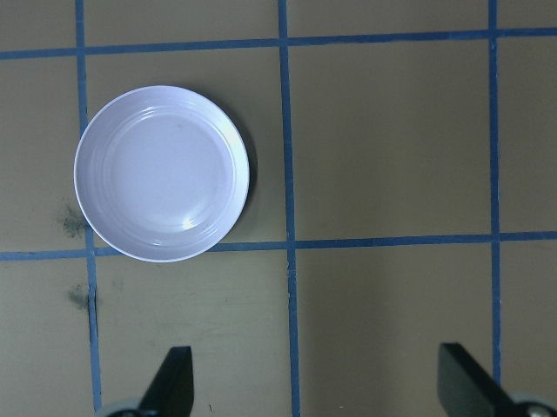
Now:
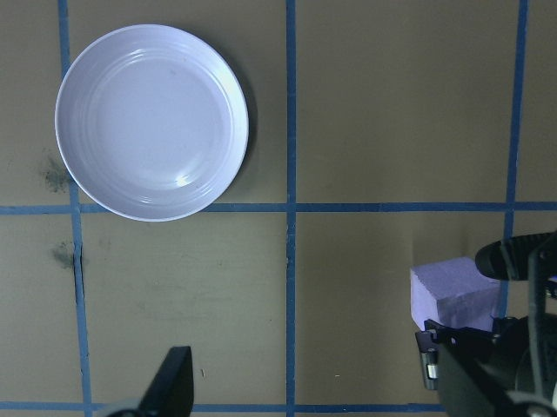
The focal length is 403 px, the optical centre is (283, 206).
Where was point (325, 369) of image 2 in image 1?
[329, 401]
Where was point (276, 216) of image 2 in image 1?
[277, 254]
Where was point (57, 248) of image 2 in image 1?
[72, 290]
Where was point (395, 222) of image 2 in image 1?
[389, 256]
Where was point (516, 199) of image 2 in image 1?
[500, 230]
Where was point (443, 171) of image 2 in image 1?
[430, 207]
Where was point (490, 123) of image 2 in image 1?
[471, 162]
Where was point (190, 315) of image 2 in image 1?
[198, 351]
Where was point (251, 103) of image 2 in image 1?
[251, 151]
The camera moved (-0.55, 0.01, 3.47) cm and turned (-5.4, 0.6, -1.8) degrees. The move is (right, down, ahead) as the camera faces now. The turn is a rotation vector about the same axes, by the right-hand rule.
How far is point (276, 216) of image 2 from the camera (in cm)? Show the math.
Match in image 1: (277, 254)
Lens distortion: small
Without the rotation = (277, 254) rotated by (5.4, -0.6, 1.8) degrees = (272, 216)
Disparity in x = 272 − 276 = -4 px, too small to triangulate
Depth ≈ 44.5 cm
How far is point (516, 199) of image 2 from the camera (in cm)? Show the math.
Match in image 1: (500, 230)
Lens distortion: small
Without the rotation = (500, 230) rotated by (5.4, -0.6, 1.8) degrees = (494, 199)
Disparity in x = 494 − 516 = -22 px
Pixels from centre = 494 − 283 = 211 px
Depth = (focal length × move right − pixels from centre × move ahead) ÷ disparity = (403 × (-0.55) − 211 × 3.47) ÷ (-22) = (-221.65 − 732.17) ÷ (-22) = -953.82 ÷ (-22) = 43.4 cm
